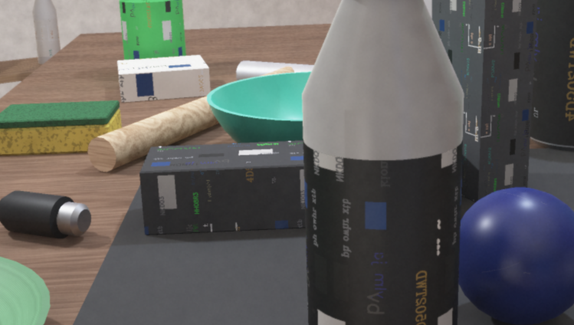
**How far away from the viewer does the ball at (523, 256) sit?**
12.5 inches

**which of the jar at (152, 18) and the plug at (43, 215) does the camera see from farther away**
the jar

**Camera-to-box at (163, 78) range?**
30.7 inches

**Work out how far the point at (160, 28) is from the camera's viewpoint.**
33.4 inches

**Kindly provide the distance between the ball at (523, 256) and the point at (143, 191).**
8.4 inches

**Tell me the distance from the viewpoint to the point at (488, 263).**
12.7 inches

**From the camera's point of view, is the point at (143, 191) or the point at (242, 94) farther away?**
the point at (242, 94)

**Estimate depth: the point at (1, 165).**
23.4 inches

